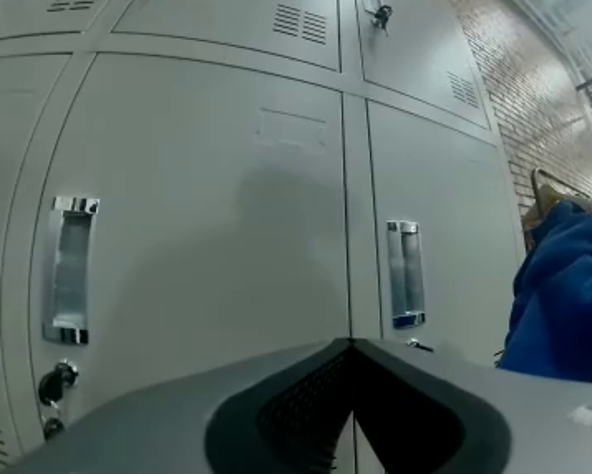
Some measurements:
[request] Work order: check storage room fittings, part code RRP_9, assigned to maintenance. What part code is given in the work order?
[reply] RRP_9
[request] Looking at this photo, what's the depth of the cloth @ 566,297? Give it in mm. Return JSON.
[reply] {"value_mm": 95}
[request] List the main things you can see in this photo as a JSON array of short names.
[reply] ["grey lockers", "shiny metal handles", "keys in locks", "blue fabric", "brick wall", "dark gripper"]
[request] In terms of distance from the camera, does the surface at 546,136 exceed the surface at 191,229? Return JSON.
[reply] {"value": true}
[request] Out of the surface at 324,125 and the locker doors @ 221,212, which one is the farther away? Return JSON.
[reply] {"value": "surface at 324,125"}
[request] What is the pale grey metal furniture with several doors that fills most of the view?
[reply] A bank of lockers
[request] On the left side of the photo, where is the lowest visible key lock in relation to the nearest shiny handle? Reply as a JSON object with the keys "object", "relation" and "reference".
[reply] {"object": "key lock", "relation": "under", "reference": "shiny handle"}
